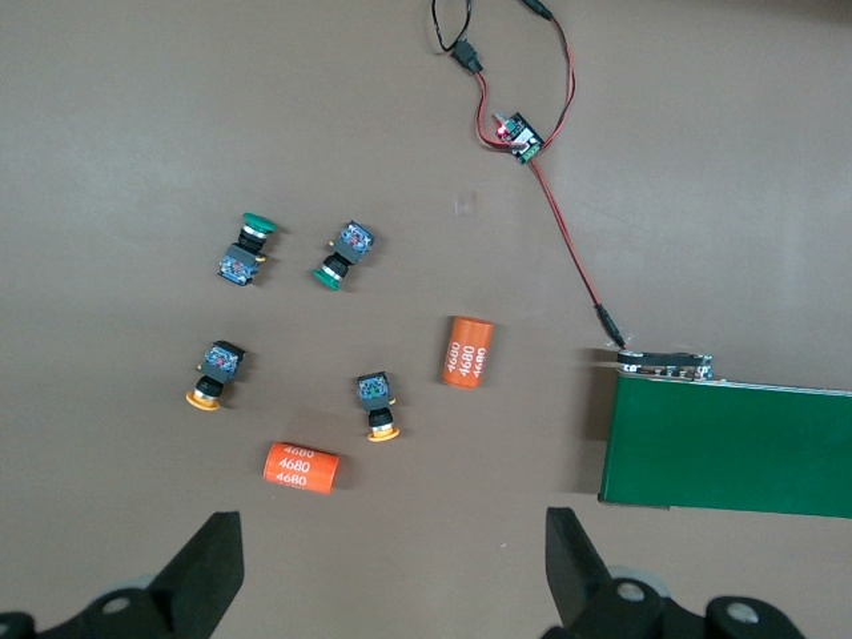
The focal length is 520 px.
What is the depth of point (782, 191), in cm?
61.8
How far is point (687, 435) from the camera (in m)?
0.586
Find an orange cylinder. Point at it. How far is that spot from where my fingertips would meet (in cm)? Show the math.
Where the fingertips would meet: pixel (397, 520), depth ≈ 16.4 cm
Orange cylinder: pixel (469, 346), depth ≈ 59.1 cm
Ahead = object depth - fingertip depth = 59.1 - 16.4 = 42.7 cm
Right of the fingertips ≈ 5.5 cm
Down from the fingertips ≈ -3.8 cm
Total distance = √(ahead² + right² + down²) = √(42.7² + 5.5² + (-3.8)²) = 43.2 cm
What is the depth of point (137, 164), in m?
0.591
